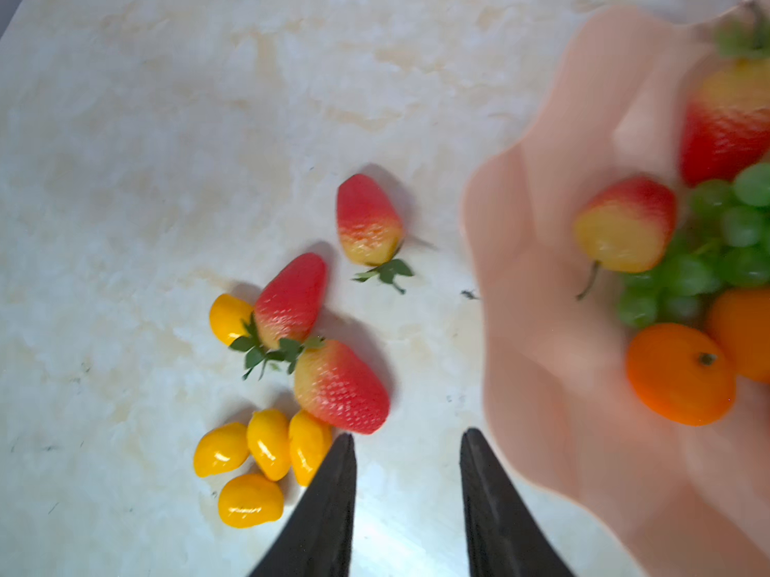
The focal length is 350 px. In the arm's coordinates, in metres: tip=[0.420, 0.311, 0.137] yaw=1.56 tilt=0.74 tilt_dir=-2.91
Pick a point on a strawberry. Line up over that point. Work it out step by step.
Strawberry: pixel (740, 109)
Spot straight below the gripper: (454, 398)
Error right in the picture ≈ 0.137 m
Error up in the picture ≈ 0.124 m
Picture right, in the arm's axes = (cos(yaw), sin(yaw)) = (cos(1.56), sin(1.56)) = (0.011, 1.000)
Picture up, in the arm's axes = (-sin(yaw), cos(yaw)) = (-1.000, 0.011)
Move = error right × picture right + error up × picture up = 0.137 × (0.011, 1.000) + 0.124 × (-1.000, 0.011) = (-0.122, 0.138) m
Target = tip + move = (0.420, 0.311) + (-0.122, 0.138) = (0.298, 0.449) m
Distance to move = √((-0.122)² + 0.138²) = 0.184 m
Lined up before moving (within 0.02 m)? 0.184 ≥ 0.02, so no
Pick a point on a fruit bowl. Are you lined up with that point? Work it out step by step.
Fruit bowl: pixel (699, 495)
Spot straight below the gripper: (454, 398)
Error right in the picture ≈ 0.109 m
Error up in the picture ≈ -0.031 m
Picture right, in the arm's axes = (cos(yaw), sin(yaw)) = (cos(1.56), sin(1.56)) = (0.011, 1.000)
Picture up, in the arm's axes = (-sin(yaw), cos(yaw)) = (-1.000, 0.011)
Move = error right × picture right + error up × picture up = 0.109 × (0.011, 1.000) + (-0.031) × (-1.000, 0.011) = (0.032, 0.109) m
Target = tip + move = (0.420, 0.311) + (0.032, 0.109) = (0.452, 0.420) m
Distance to move = √(0.032² + 0.109²) = 0.114 m
Lined up (within 0.02 m)? 0.114 ≥ 0.02, so no
